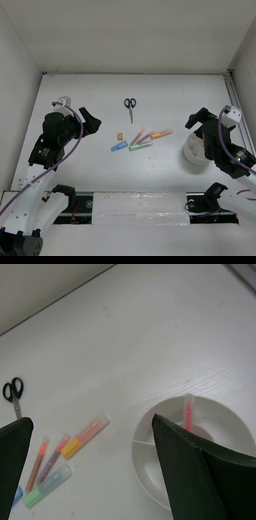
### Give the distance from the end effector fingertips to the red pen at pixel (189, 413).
Something like 17.2 cm.

